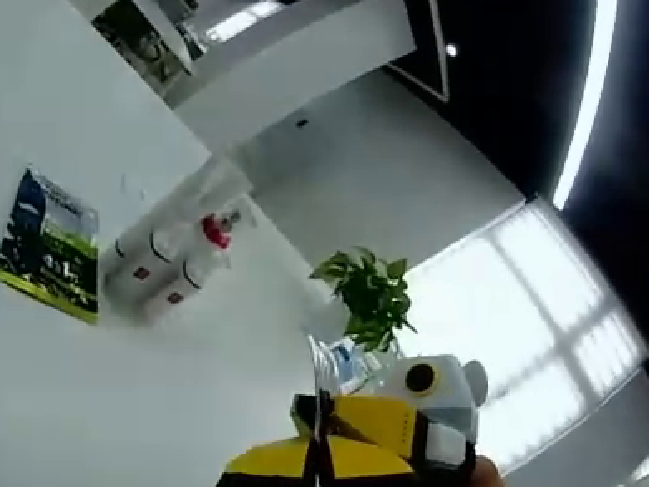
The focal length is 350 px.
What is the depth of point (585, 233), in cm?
233.6
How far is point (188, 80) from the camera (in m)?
2.42
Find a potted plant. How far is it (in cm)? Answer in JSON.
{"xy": [367, 283], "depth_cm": 111.0}
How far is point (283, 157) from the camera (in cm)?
347.0
